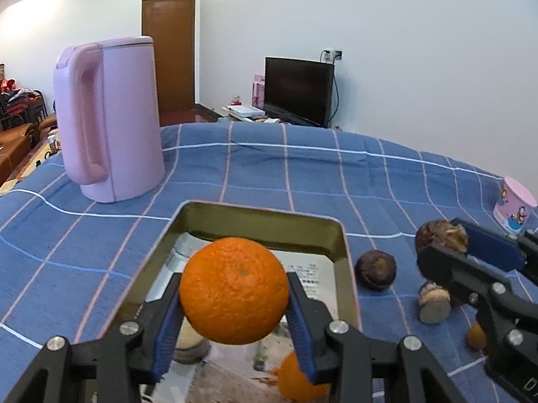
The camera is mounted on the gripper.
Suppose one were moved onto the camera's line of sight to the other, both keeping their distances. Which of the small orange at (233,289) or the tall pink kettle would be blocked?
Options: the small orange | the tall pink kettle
the tall pink kettle
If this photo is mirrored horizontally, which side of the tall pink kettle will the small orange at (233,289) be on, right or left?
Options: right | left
left
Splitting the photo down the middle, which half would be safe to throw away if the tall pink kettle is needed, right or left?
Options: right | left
right
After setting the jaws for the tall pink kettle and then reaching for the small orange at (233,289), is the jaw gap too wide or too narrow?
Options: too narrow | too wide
too wide
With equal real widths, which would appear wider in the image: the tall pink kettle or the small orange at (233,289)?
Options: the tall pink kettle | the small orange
the small orange
